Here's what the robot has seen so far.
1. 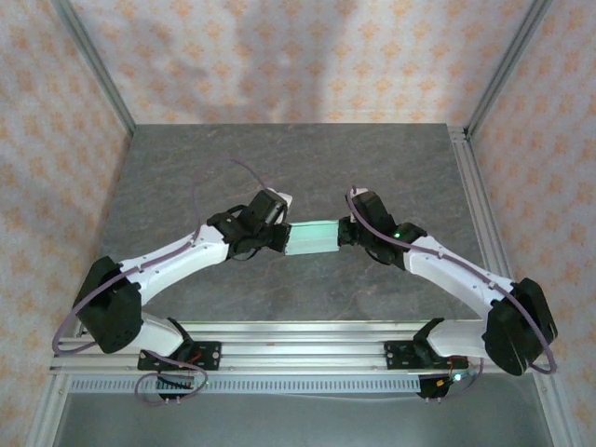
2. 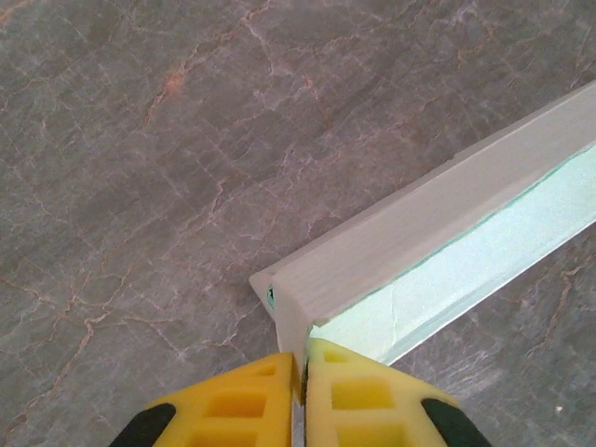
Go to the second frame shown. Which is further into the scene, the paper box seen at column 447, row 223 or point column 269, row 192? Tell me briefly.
Point column 269, row 192 is more distant.
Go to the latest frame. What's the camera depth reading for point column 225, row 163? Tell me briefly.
About 0.223 m from the camera.
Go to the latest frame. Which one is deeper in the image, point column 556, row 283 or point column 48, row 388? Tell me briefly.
point column 556, row 283
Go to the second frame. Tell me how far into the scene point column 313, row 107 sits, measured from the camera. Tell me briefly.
About 0.235 m from the camera.
